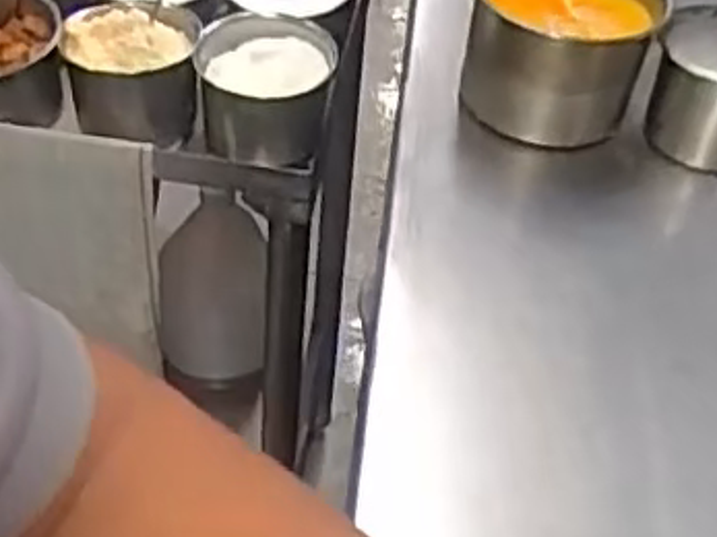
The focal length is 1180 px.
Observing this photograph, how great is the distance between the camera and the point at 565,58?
3.061 ft

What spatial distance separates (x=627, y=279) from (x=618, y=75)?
0.579 ft

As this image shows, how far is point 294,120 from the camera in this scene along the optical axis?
989 millimetres

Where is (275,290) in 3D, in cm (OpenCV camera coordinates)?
(-7.8, 2.0, 110.3)

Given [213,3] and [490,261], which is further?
[213,3]

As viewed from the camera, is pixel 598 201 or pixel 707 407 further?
pixel 598 201

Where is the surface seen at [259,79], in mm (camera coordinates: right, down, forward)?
(-86, -163, 1010)

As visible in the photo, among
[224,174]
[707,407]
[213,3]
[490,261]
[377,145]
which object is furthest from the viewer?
[377,145]

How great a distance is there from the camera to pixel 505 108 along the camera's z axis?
37.50 inches

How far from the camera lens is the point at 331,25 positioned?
3.521 feet

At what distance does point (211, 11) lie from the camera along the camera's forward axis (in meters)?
1.09

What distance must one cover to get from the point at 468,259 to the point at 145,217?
0.30 meters

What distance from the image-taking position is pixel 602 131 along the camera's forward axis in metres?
0.95

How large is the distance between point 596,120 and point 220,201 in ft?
1.99

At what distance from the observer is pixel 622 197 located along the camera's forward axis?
0.94 meters

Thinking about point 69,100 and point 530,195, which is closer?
point 530,195

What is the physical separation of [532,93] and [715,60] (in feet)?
0.50

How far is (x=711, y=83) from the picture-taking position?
911 millimetres

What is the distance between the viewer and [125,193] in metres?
1.00

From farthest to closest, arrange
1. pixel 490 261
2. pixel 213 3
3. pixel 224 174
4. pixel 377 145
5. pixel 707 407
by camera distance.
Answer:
pixel 377 145, pixel 213 3, pixel 224 174, pixel 490 261, pixel 707 407

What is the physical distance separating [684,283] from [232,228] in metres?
0.69

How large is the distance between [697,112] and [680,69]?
39 millimetres

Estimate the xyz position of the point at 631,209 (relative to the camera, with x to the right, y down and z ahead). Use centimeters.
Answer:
(21.2, -4.6, 92.7)
